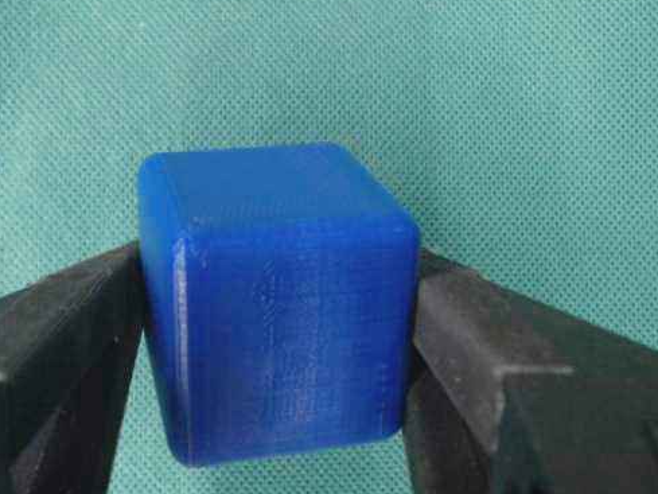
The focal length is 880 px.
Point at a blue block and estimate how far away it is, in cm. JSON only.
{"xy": [275, 299], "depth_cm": 12.7}
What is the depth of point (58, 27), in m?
0.19
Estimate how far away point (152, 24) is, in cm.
19.2
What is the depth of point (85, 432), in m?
0.12
